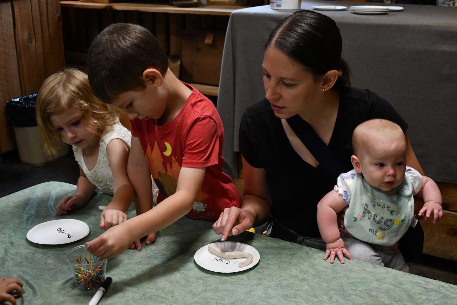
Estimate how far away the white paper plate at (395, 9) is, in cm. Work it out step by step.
Endpoints: (387, 8), (403, 8)
True size ≈ 8.3 cm
Apparent size = 403 - 387 = 16 px
Focal length ≈ 430 px
Depth = focal length × true size / apparent size = 430 × 8.3 / 16 = 223.1 cm
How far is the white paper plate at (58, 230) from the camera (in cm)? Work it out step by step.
Endpoints: (26, 236), (89, 229)
True size ≈ 19.0 cm
Apparent size = √((89 - 26)² + (236 - 229)²) = 63 px
Depth = focal length × true size / apparent size = 430 × 19.0 / 63 = 129.7 cm
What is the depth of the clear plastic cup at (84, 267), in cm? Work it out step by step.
Endpoints: (84, 244), (84, 290)
True size ≈ 10.4 cm
Apparent size = 290 - 244 = 46 px
Depth = focal length × true size / apparent size = 430 × 10.4 / 46 = 97.2 cm
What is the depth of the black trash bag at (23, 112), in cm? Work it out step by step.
Endpoints: (22, 96), (22, 127)
True size ≈ 24.3 cm
Apparent size = 127 - 96 = 31 px
Depth = focal length × true size / apparent size = 430 × 24.3 / 31 = 337.1 cm
